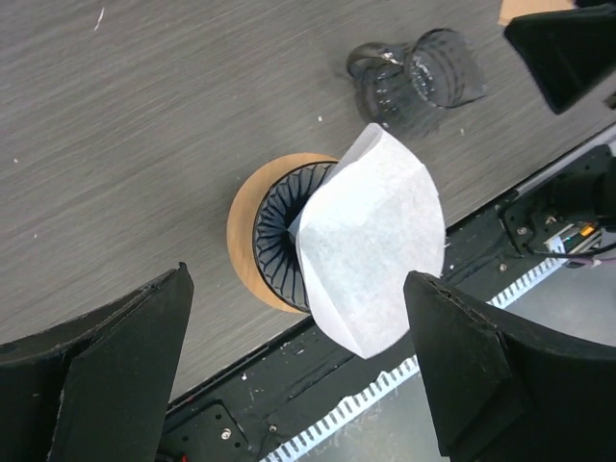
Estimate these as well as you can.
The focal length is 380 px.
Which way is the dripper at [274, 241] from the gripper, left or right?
Left.

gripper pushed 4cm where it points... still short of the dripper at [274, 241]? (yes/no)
Yes.

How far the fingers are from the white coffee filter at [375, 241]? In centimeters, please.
Approx. 7.1cm.

